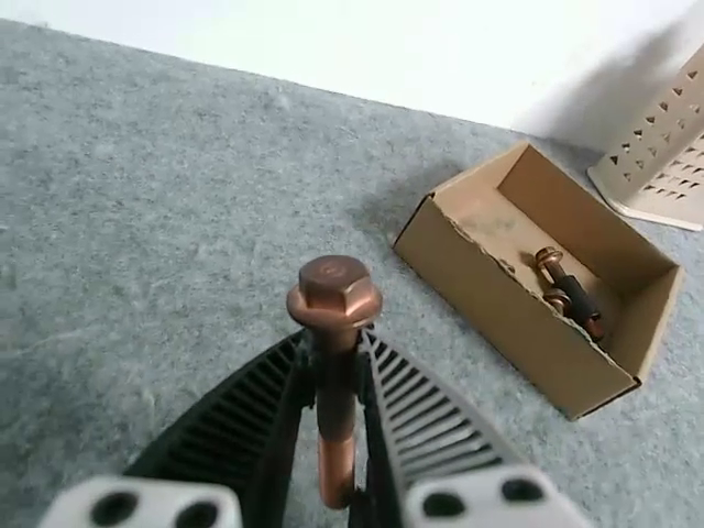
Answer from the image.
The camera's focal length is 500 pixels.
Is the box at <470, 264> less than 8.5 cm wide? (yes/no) No.
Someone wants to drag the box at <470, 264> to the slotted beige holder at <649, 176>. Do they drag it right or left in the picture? Right.
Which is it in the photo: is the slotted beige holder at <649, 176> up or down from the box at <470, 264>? Up.
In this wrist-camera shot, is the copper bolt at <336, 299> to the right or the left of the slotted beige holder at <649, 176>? Left.
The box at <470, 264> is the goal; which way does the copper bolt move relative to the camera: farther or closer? Farther.
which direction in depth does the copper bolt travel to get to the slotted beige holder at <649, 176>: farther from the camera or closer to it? Farther.
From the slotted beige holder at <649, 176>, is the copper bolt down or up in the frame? Down.
